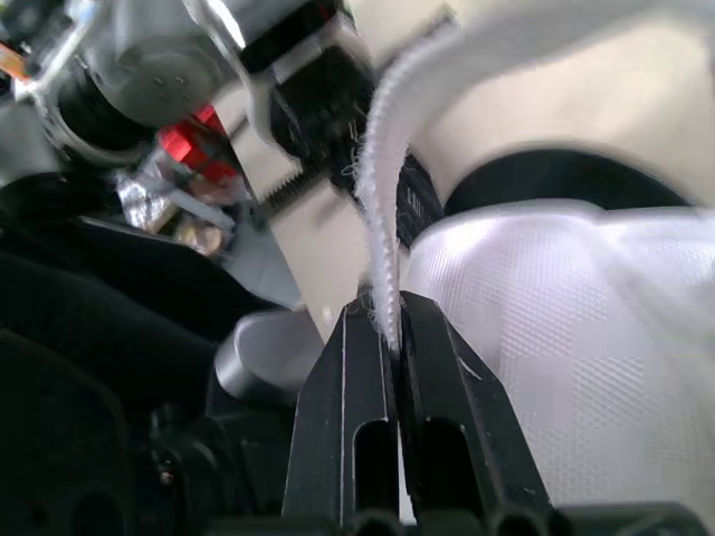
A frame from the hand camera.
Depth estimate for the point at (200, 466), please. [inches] about 11.3 inches
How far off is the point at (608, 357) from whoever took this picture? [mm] about 100 millimeters
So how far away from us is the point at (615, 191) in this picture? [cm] about 15.4 centimeters
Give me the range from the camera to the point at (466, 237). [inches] about 5.3 inches
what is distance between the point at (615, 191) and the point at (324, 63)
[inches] about 4.6 inches
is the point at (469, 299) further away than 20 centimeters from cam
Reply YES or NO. NO
